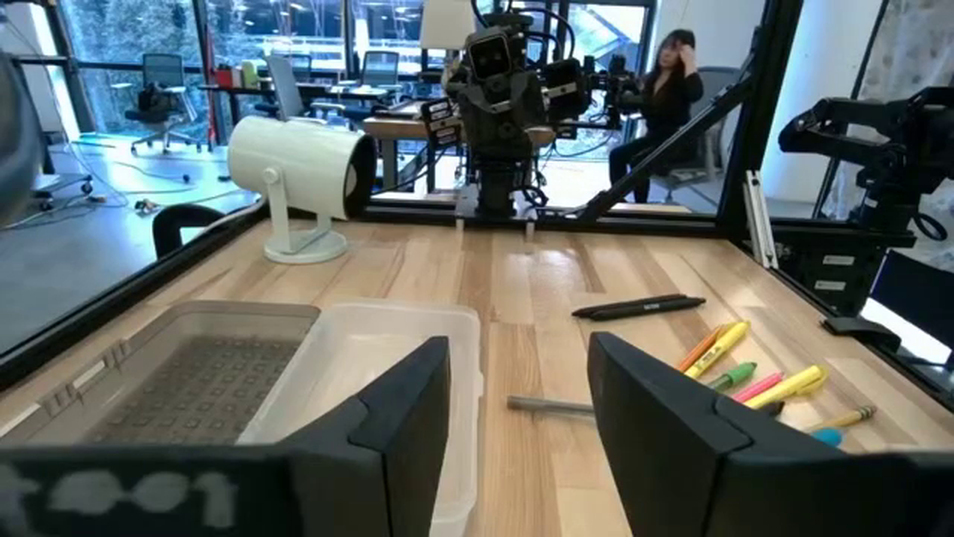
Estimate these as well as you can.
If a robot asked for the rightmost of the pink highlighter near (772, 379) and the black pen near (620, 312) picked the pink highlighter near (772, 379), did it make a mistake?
No

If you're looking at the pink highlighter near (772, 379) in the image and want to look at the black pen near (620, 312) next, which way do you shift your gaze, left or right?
Left

